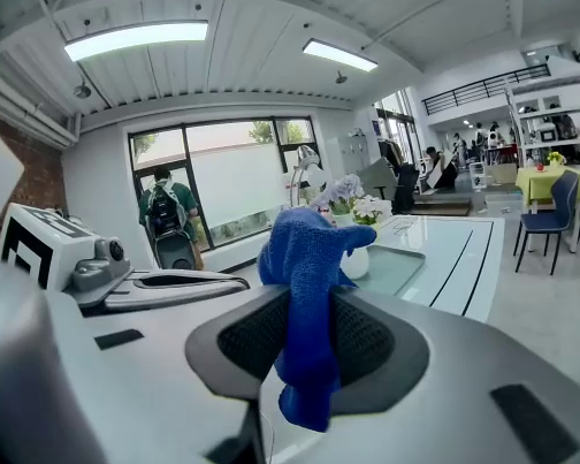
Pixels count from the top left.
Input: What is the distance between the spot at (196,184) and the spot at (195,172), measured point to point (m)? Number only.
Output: 0.21
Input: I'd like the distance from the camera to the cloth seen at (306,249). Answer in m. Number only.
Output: 0.10
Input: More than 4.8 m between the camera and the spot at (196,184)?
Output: no
